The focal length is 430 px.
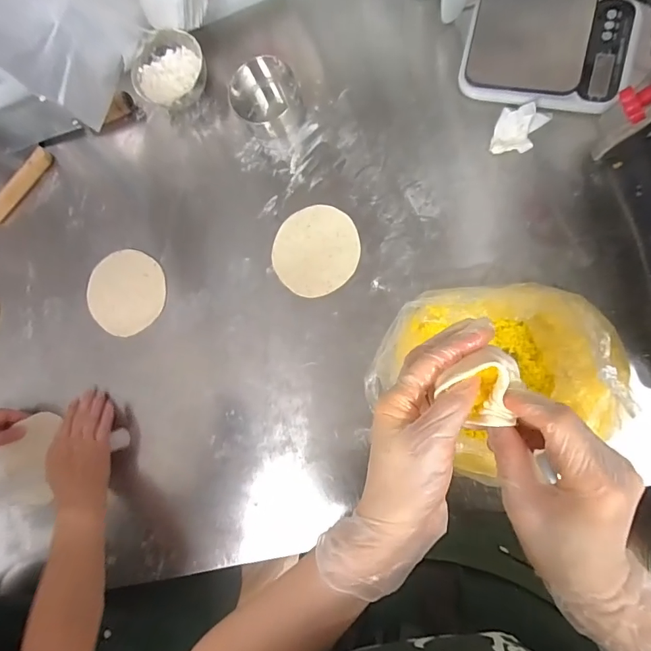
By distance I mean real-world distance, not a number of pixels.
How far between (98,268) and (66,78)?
25.8cm

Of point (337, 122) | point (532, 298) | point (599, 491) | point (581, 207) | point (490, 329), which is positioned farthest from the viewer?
point (337, 122)

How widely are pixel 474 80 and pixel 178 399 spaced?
0.606 m

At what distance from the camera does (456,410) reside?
271 millimetres

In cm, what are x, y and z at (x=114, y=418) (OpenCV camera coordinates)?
(-30.7, 13.6, 62.8)

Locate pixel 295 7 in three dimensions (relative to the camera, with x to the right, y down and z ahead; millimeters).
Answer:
(-48, -507, 687)

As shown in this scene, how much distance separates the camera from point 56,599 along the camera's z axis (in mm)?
460

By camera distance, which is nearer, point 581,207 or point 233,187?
point 581,207

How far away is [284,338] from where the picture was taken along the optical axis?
0.608 metres

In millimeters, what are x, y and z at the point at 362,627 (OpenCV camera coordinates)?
(32, 257, 366)

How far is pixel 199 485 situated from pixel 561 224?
0.613 metres

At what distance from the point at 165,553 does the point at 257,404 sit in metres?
0.252

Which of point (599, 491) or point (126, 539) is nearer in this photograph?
point (599, 491)

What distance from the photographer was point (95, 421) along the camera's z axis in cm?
62.3

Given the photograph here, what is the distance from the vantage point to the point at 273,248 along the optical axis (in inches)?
24.30

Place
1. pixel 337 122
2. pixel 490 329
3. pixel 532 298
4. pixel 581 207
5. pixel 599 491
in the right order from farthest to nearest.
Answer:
pixel 337 122 → pixel 581 207 → pixel 532 298 → pixel 490 329 → pixel 599 491

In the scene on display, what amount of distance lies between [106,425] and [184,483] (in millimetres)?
141

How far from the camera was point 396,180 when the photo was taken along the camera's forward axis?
0.595 meters

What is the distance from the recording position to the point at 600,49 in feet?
1.758

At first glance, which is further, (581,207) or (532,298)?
(581,207)

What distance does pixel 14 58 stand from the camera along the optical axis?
0.536 metres

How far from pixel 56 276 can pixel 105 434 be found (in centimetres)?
26.9

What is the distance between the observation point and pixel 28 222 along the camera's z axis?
710mm
